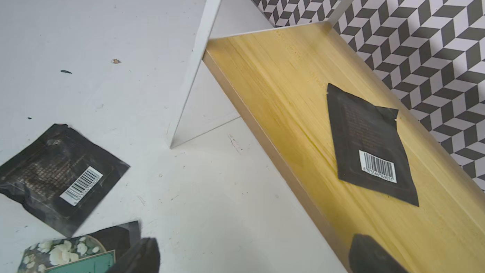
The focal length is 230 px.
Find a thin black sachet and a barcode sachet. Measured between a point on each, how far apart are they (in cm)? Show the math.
Thin black sachet: at (61, 174), depth ~ 23.7 cm
Barcode sachet: at (84, 183), depth ~ 24.2 cm
Offset across the image ~ 2.3 cm
Depth offset = 24.2 - 23.7 = 0.5 cm
Straight-line distance = sqrt(offset across the image**2 + depth offset**2) = sqrt(2.3**2 + 0.5**2) = 2.4 cm
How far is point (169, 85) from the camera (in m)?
0.359
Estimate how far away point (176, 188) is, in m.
0.279
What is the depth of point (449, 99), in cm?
39.7
